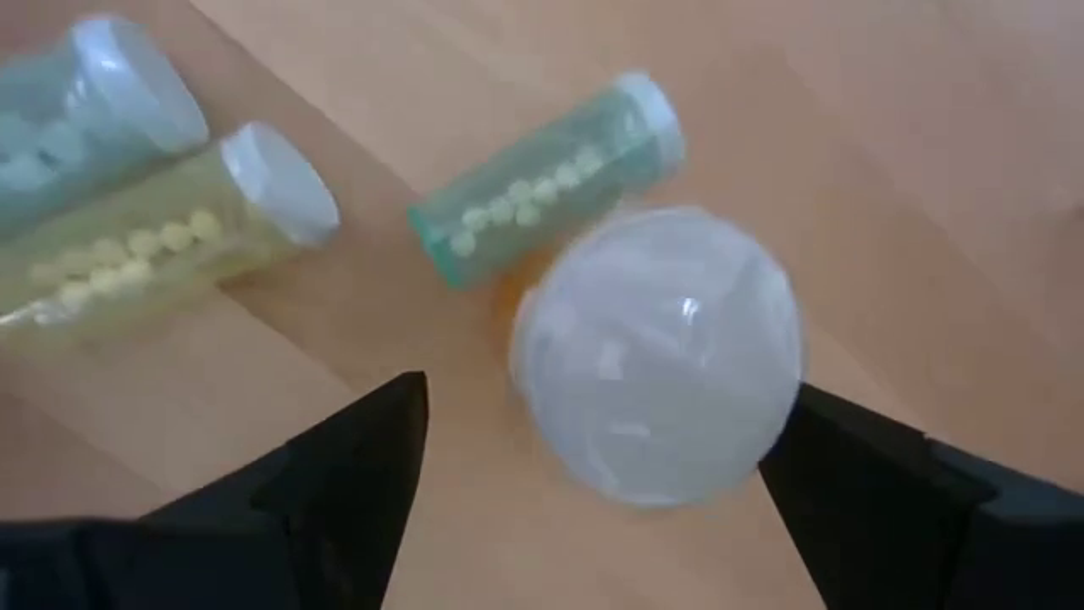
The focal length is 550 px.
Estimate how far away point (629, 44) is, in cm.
14.6
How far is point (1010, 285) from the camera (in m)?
0.178
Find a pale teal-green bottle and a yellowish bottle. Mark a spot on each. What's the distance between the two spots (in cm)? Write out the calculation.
Pale teal-green bottle: pixel (542, 178), depth ~ 13.0 cm
Yellowish bottle: pixel (153, 255), depth ~ 11.1 cm
Difference in the image plane ~ 8.2 cm
Depth difference = 13.0 - 11.1 = 1.9 cm
Straight-line distance = sqrt(difference in the image plane**2 + depth difference**2) = sqrt(8.2**2 + 1.9**2) = 8.4 cm
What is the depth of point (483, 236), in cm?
13.0
